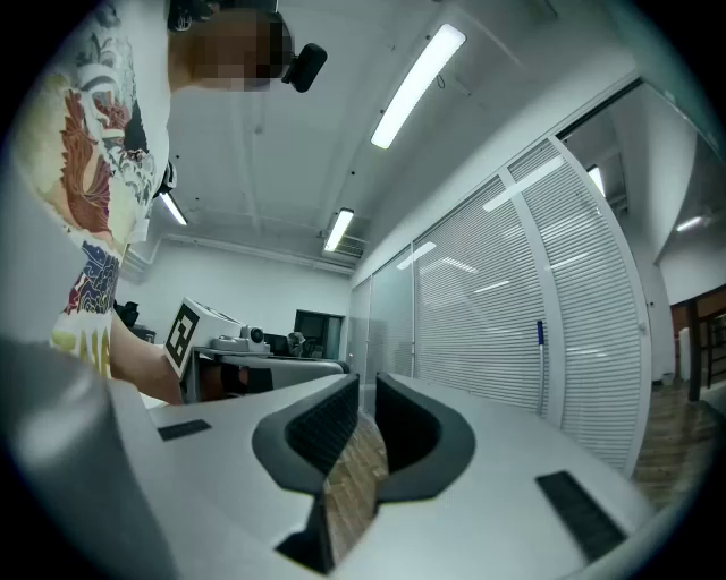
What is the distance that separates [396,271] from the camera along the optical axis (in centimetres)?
235.8

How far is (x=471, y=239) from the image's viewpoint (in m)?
1.27

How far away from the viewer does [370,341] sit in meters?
2.76

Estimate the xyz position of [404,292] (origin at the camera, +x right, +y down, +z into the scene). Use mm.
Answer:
(465, 30, 2085)

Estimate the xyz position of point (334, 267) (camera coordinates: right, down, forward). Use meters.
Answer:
(-0.802, -0.552, 4.106)

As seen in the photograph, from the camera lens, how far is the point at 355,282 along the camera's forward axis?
3.99m

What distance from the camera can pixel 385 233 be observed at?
288.4 cm

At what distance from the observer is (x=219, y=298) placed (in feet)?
10.18

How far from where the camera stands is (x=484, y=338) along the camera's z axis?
1034 millimetres

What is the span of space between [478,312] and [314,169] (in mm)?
2918

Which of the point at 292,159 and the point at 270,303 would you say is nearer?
the point at 292,159

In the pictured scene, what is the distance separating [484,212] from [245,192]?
352.7 centimetres

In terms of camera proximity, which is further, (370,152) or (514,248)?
(370,152)

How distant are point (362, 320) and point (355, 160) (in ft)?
9.12

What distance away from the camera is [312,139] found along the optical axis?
184.5cm

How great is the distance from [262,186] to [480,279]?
3.51 metres

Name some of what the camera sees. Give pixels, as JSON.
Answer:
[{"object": "handle", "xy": [540, 334]}]

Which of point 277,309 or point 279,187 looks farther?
point 277,309
